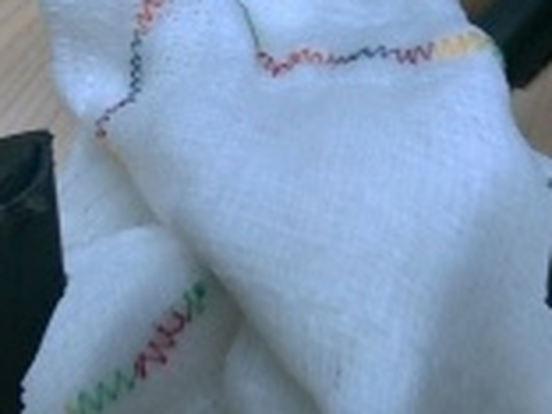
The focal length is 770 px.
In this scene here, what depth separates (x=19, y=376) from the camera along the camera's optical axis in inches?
3.39

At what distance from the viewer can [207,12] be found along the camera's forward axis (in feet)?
0.476

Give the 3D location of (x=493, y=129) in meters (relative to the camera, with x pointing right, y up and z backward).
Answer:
(0.037, 0.013, -0.132)

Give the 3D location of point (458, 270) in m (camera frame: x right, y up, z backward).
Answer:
(0.029, -0.010, -0.123)

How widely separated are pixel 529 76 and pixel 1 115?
0.125m

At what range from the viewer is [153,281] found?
0.131m

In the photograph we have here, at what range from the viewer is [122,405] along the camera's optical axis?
130 mm

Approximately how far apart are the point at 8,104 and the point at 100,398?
9.3cm

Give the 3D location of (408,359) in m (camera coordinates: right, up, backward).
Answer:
(0.020, -0.023, -0.117)

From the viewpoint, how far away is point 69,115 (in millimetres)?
189

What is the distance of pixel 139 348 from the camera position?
0.425 feet

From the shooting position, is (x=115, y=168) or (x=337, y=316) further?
(x=115, y=168)

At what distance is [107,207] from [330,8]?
2.54 inches

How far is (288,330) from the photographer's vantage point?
121mm

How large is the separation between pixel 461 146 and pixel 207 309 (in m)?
0.051

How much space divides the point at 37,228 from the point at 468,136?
74 mm

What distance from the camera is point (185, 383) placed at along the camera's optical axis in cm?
13.4

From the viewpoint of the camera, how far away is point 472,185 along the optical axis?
12.7 cm

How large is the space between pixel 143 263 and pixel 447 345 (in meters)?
0.052
